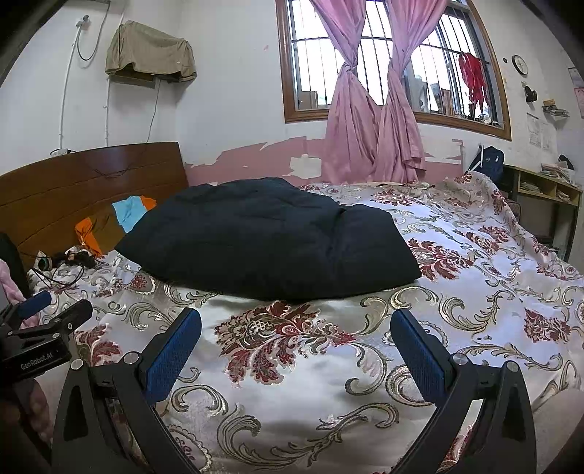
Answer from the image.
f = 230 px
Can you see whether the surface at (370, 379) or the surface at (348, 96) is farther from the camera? the surface at (348, 96)
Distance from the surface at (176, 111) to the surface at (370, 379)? 81.5in
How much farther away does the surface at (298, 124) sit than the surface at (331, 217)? 37.9in
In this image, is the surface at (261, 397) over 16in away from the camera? no
